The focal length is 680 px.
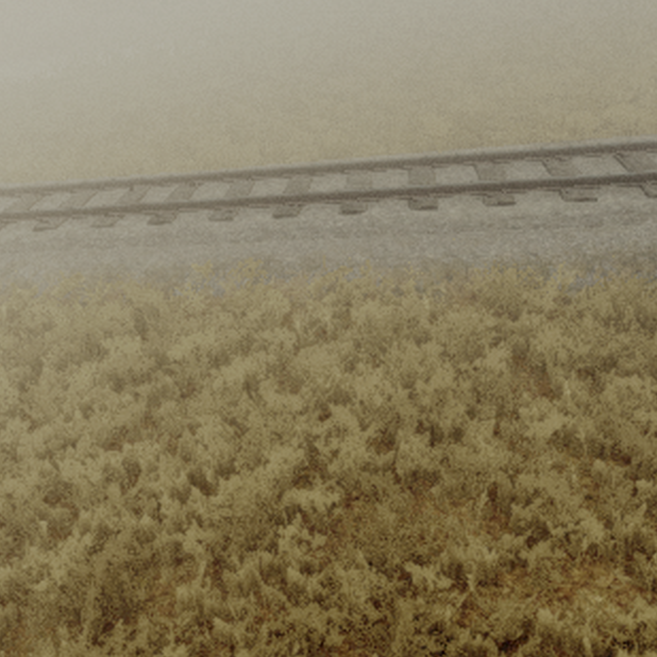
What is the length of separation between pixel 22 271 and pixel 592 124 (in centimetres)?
1114

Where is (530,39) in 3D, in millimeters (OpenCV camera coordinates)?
(6727, -10054, 25027)

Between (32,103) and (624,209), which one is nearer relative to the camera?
(624,209)

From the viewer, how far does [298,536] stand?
5.59 meters

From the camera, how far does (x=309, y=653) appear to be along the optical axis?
495 cm

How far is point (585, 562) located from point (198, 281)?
6264 mm

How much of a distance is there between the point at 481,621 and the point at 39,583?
336 centimetres

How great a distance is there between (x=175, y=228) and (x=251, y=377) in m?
4.31

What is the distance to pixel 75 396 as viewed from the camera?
7466 millimetres

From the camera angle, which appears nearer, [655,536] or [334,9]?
[655,536]

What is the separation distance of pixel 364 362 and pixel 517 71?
607 inches

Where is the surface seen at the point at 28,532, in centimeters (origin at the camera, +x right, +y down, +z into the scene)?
(-280, 190, 595)

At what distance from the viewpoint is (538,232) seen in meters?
10.1

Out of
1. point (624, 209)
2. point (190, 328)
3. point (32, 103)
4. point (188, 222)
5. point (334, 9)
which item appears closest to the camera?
point (190, 328)

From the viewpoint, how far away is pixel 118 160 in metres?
15.8

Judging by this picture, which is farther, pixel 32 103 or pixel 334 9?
pixel 334 9

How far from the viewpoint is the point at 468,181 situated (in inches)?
463

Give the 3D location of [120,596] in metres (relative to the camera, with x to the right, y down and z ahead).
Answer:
(-1.74, 2.21, 5.41)

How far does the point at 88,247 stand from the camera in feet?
36.1

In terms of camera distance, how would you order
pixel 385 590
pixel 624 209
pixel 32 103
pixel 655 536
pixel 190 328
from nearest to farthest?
pixel 385 590 < pixel 655 536 < pixel 190 328 < pixel 624 209 < pixel 32 103

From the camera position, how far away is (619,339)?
7755 millimetres

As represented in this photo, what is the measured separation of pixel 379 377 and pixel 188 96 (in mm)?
17977

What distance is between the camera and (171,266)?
10202 millimetres
